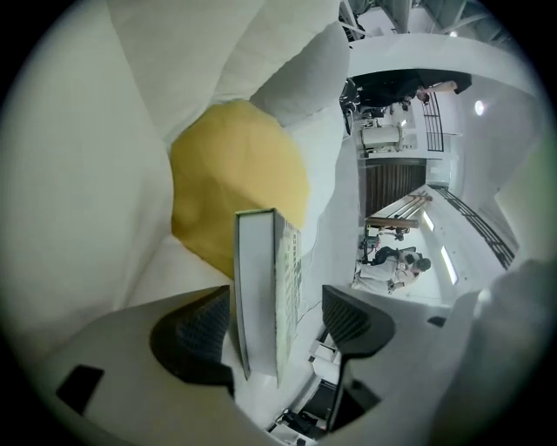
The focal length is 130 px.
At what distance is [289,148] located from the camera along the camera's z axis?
1.058 ft

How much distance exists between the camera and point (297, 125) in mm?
355

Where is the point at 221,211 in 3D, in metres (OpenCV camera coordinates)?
(-0.089, -0.018, 0.196)

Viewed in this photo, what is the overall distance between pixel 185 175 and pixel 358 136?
303.2 centimetres

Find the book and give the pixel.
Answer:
(262, 287)

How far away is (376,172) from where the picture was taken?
106.97 inches

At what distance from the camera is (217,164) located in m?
0.18

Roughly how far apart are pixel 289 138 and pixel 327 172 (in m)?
0.23

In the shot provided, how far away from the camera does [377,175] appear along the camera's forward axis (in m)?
2.76

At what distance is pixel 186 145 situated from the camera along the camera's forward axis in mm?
149

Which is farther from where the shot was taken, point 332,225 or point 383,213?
point 383,213

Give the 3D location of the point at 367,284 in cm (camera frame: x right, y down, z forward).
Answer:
(133.3, 92.6, 165.2)

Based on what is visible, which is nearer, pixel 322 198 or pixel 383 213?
pixel 322 198

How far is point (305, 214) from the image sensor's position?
0.44m

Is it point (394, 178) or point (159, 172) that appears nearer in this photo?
point (159, 172)

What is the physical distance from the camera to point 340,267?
1.75 meters

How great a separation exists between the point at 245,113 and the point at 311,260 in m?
1.14

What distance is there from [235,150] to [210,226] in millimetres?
133
